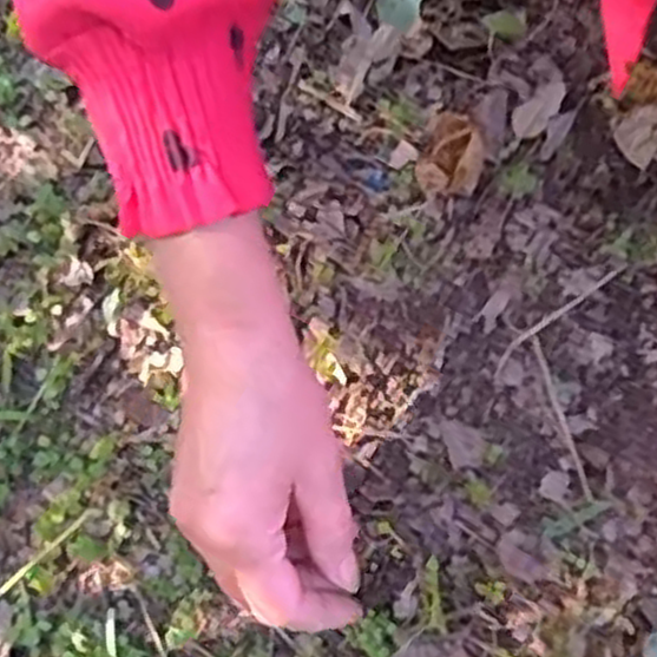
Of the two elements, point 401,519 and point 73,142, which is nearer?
point 401,519

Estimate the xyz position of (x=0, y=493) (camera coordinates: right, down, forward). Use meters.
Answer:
(-0.159, 0.080, 0.459)

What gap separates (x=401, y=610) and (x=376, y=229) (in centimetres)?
19.4

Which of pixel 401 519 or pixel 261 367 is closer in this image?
pixel 261 367

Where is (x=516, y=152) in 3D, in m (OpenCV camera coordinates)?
(0.102, -0.096, 0.501)

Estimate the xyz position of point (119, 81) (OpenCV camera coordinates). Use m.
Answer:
(-0.074, -0.087, 0.329)

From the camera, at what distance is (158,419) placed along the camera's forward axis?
1.542 ft

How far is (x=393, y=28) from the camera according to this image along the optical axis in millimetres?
514

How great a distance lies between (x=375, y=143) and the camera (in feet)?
1.680

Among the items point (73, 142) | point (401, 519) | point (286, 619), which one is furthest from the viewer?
point (73, 142)

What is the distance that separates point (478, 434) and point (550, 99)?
189mm

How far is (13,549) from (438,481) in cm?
20.7

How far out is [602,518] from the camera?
45.9cm

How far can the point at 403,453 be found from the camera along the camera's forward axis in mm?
471

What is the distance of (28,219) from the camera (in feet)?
1.626

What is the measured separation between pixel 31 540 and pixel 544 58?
370 millimetres

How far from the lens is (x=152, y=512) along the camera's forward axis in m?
0.459

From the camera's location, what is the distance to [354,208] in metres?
0.500

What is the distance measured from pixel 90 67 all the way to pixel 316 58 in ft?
0.727

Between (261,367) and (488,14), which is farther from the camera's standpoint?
(488,14)

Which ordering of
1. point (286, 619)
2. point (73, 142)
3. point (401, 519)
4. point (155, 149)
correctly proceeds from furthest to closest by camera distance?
point (73, 142) → point (401, 519) → point (286, 619) → point (155, 149)

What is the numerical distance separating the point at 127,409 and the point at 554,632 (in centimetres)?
23.3

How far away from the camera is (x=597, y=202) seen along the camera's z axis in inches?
19.84
